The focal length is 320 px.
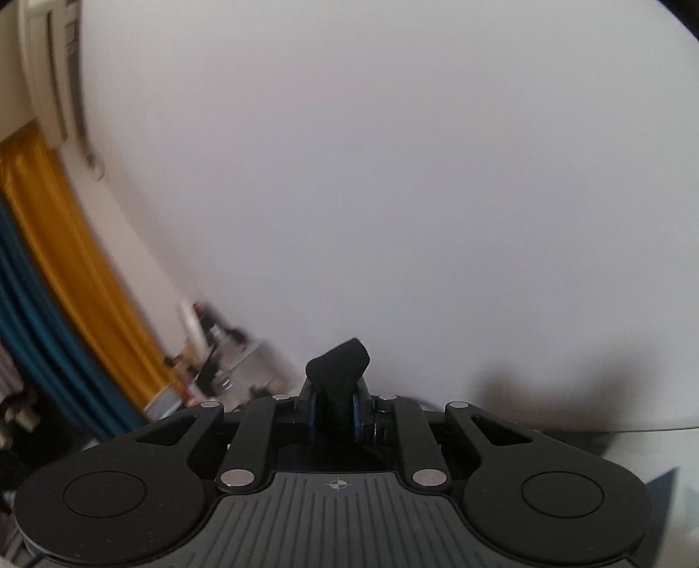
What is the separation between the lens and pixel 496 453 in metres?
0.06

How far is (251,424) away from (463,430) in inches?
2.11

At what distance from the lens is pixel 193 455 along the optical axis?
6.3 centimetres

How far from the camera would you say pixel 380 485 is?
5.5 cm

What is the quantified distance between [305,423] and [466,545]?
2.40 inches

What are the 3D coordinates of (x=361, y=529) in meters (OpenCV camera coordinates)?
(0.004, 0.037, 0.044)

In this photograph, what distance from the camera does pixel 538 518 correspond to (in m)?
0.04

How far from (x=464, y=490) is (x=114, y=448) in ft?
0.24

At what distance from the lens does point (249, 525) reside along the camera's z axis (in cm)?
4.3

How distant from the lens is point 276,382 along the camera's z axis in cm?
78.7

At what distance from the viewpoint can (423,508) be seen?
0.05 meters

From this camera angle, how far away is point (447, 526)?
4.3 centimetres

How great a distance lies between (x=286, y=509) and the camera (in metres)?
0.05

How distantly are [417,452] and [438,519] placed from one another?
0.02 meters

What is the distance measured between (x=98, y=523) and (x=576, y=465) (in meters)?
0.09

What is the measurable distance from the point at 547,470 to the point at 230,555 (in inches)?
2.42

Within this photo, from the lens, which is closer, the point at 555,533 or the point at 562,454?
the point at 555,533

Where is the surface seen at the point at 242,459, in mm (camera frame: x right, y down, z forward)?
(-20, 34, 63)

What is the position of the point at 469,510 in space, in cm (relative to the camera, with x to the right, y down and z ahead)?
(2.3, 3.6, 4.6)
